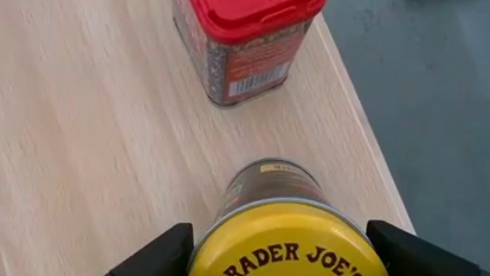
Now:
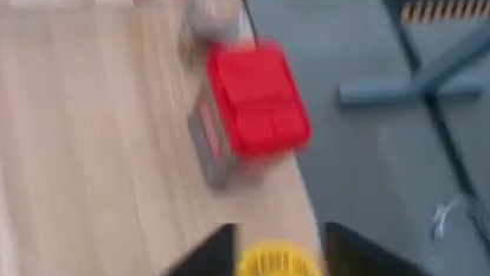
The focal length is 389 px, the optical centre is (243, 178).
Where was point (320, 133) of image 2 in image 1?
[385, 29]
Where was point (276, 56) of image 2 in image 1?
out of view
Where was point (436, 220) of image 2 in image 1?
out of view
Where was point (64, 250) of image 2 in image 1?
[43, 200]
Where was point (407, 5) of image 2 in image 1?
out of view
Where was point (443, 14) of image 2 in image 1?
out of view
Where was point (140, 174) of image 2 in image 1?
[121, 95]
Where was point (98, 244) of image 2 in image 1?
[82, 188]
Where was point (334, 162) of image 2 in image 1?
[405, 61]
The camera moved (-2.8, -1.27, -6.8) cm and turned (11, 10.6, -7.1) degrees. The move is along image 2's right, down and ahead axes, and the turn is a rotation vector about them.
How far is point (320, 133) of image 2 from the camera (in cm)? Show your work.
In image 1: (385, 29)
Lens distortion: small
Corrected for the turn = (385, 29) rotated by (-11, -10.6, 7.1) degrees = (314, 127)
Disparity in x = 314 − 320 = -6 px, too small to triangulate
Depth ≈ 129.9 cm
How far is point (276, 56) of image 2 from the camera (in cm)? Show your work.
In image 1: out of view, so can't triangulate
Depth ≈ 22.3 cm
